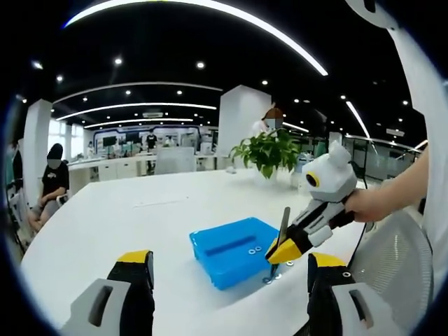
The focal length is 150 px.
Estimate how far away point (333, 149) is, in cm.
16.6
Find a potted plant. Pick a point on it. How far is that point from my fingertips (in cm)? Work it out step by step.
Where the fingertips would meet: pixel (235, 250), depth: about 11.6 cm
Potted plant: pixel (271, 150), depth: about 72.1 cm
Forward = object depth - fingertip depth = 72.1 - 11.6 = 60.5 cm
Right of the fingertips: about 20.0 cm
Down from the fingertips: about -21.5 cm
Total distance = sqrt(forward^2 + right^2 + down^2) = sqrt(60.5^2 + 20.0^2 + (-21.5)^2) = 67.2 cm
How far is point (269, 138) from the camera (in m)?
0.760
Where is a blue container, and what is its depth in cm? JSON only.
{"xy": [221, 248], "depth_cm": 30.0}
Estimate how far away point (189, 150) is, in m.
1.692
